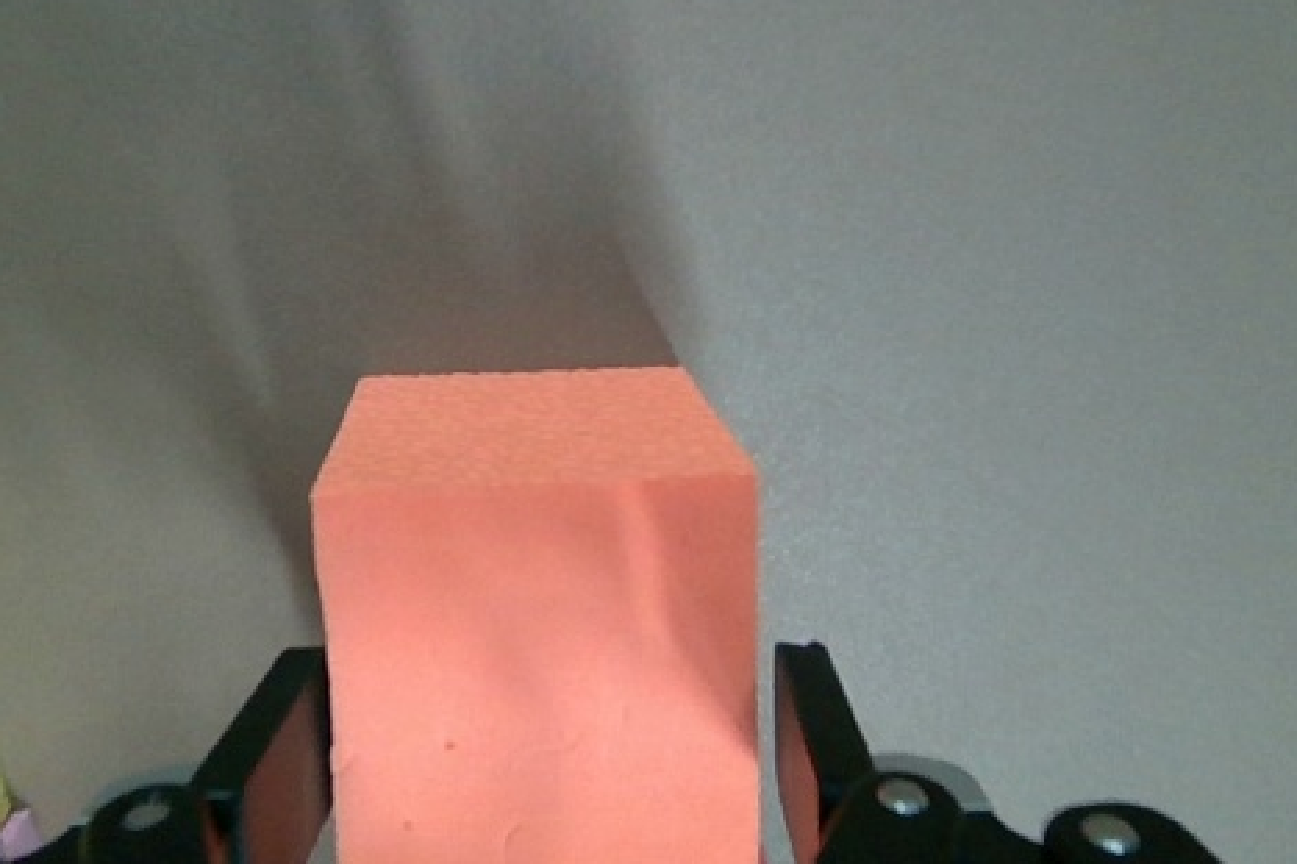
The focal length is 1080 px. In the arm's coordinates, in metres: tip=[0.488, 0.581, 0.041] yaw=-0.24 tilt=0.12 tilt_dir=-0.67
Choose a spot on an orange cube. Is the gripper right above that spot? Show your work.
Orange cube: pixel (537, 632)
Going straight down, the gripper lands at: (554, 681)
Offset right in the picture ≈ -0.003 m
Offset up in the picture ≈ 0.019 m
Picture right, in the arm's axes = (cos(yaw), sin(yaw)) = (cos(-0.24), sin(-0.24)) = (0.971, -0.238)
Picture up, in the arm's axes = (-sin(yaw), cos(yaw)) = (0.238, 0.971)
Move = offset right · picture right + offset up · picture up = -0.003 · (0.971, -0.238) + 0.019 · (0.238, 0.971) = (0.002, 0.019) m
Goal = tip + move = (0.488, 0.581) + (0.002, 0.019) = (0.490, 0.600) m
Distance to move = √(0.002² + 0.019²) = 0.019 m
Lined up (within 0.02 m)? 0.019 < 0.02, so yes
